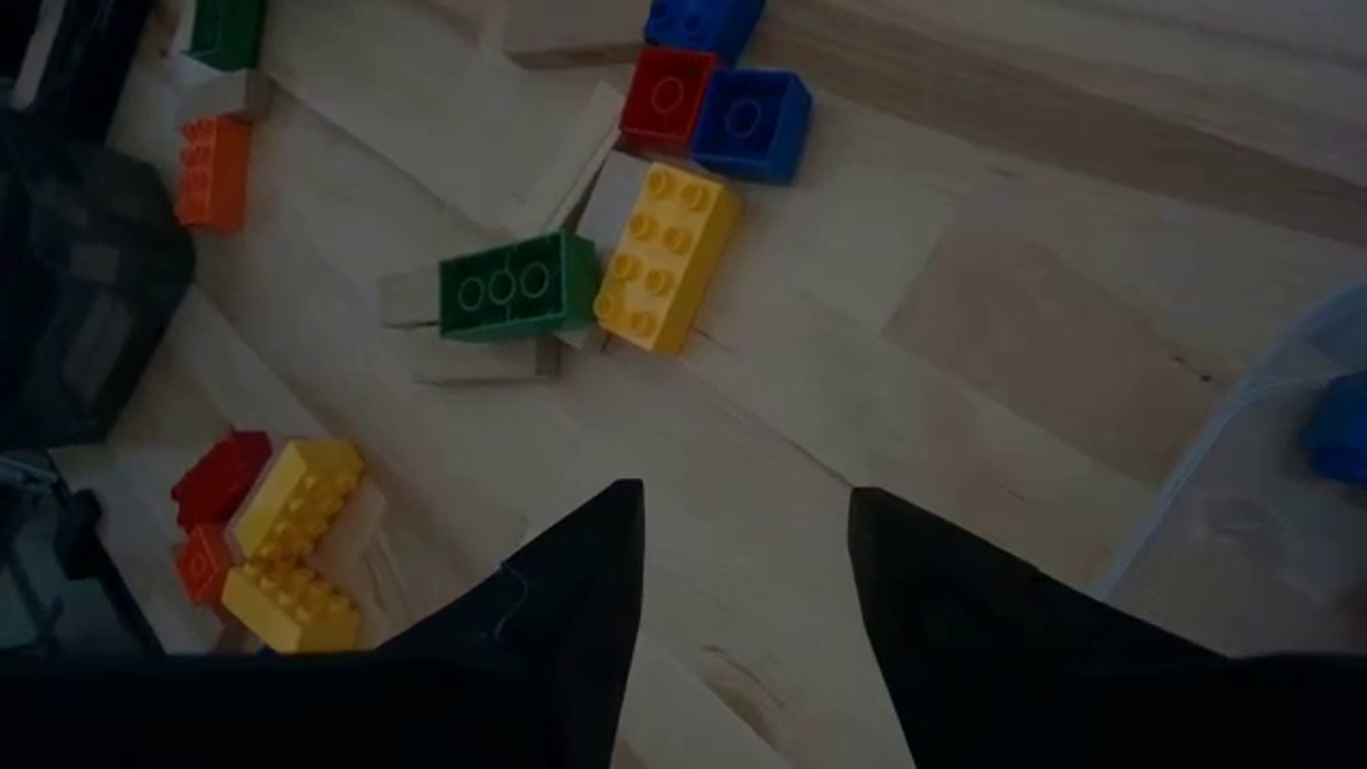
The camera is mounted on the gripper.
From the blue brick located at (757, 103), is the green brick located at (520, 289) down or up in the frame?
down
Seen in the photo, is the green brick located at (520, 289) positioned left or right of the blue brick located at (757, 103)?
left
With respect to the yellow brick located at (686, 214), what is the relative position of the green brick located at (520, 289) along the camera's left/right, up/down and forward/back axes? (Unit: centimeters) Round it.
left: 6, down: 2 and forward: 1
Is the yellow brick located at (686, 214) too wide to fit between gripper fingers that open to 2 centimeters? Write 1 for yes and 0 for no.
1
